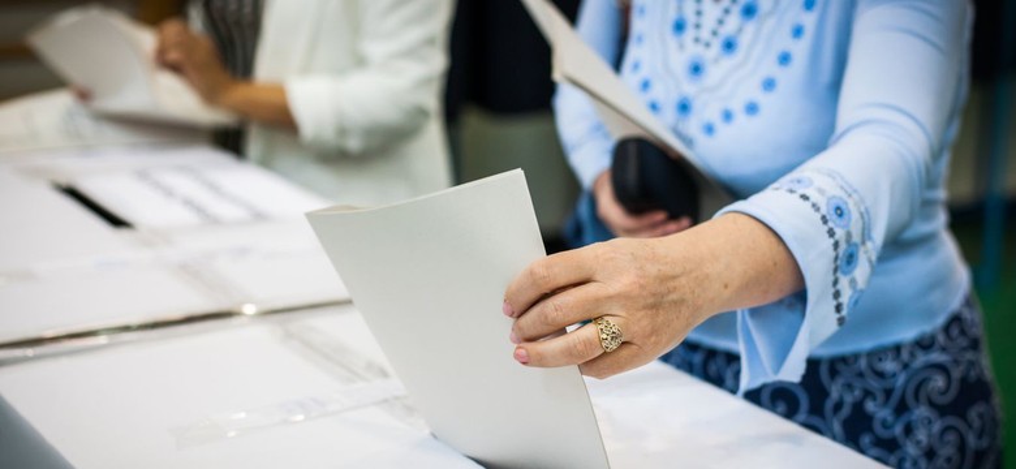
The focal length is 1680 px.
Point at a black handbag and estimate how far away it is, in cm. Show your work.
Pixel: (653, 180)
Edge pixels: (614, 154), (698, 213)
Span in the image = √((698 - 614)² + (213 - 154)²) = 103 px
True span ≈ 8.8 cm
Depth = focal length × true span / span in the image = 1680 × 8.8 / 103 = 143.5 cm
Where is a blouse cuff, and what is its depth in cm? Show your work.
Pixel: (821, 263)
Edge pixels: (771, 381), (834, 172)
Span in the image = √((834 - 771)² + (381 - 172)²) = 218 px
True span ≈ 15.4 cm
Depth = focal length × true span / span in the image = 1680 × 15.4 / 218 = 118.7 cm
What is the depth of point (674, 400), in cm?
127.0
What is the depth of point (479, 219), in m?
1.029
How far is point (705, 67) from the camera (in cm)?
143.7
